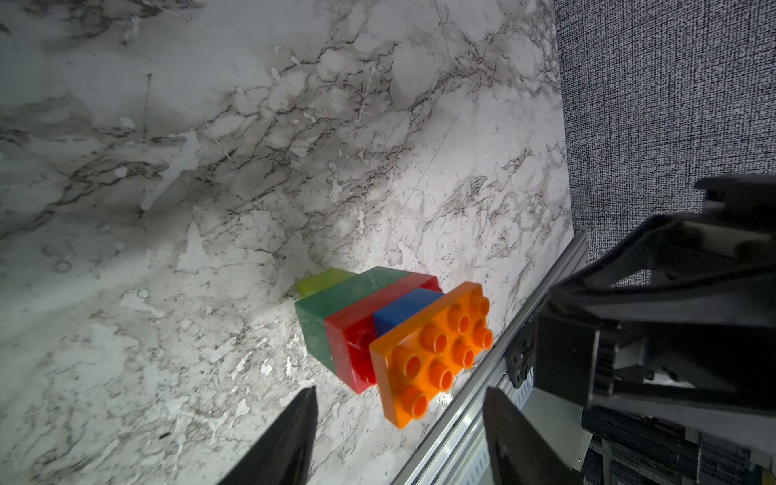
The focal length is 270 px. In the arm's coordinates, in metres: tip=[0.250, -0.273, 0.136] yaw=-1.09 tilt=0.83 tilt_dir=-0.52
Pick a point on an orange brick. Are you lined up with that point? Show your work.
Orange brick: pixel (433, 356)
Where the gripper would land if it went straight down: (382, 390)
Error right in the image ≈ 0.021 m
Error up in the image ≈ 0.008 m
Image right, in the arm's axes = (cos(yaw), sin(yaw)) = (cos(-1.09), sin(-1.09)) = (0.462, -0.887)
Image up, in the arm's axes = (-sin(yaw), cos(yaw)) = (0.887, 0.462)
Move = error right × image right + error up × image up = 0.021 × (0.462, -0.887) + 0.008 × (0.887, 0.462) = (0.017, -0.015) m
New position = tip + move = (0.250, -0.273) + (0.017, -0.015) = (0.267, -0.288) m
Distance to move = √(0.017² + (-0.015)²) = 0.023 m
Lined up (within 0.02 m)? 0.023 ≥ 0.02, so no
